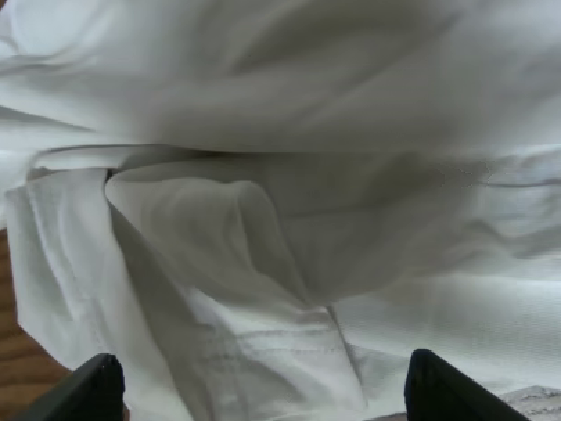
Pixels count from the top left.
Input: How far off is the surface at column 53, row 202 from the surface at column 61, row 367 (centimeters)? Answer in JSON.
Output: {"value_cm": 9.1}
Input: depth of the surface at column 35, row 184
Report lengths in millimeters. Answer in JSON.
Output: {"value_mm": 124}
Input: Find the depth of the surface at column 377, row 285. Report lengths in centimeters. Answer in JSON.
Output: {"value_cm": 12.2}
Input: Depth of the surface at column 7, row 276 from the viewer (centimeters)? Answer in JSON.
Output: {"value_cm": 18.0}
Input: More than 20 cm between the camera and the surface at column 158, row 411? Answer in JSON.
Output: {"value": false}
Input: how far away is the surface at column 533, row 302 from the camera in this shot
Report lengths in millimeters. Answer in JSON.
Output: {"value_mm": 117}
